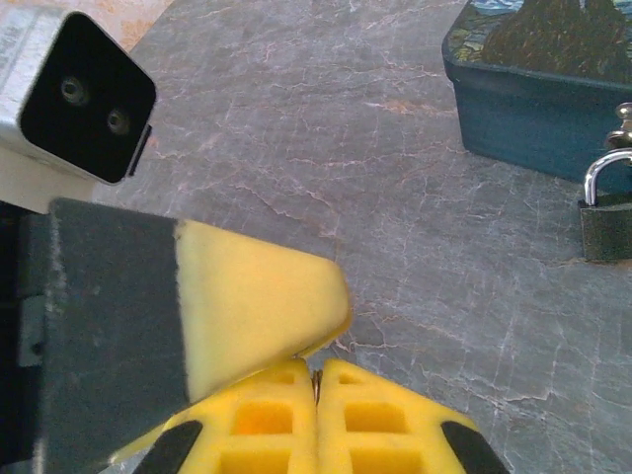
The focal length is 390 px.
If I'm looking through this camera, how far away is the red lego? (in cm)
no red lego visible
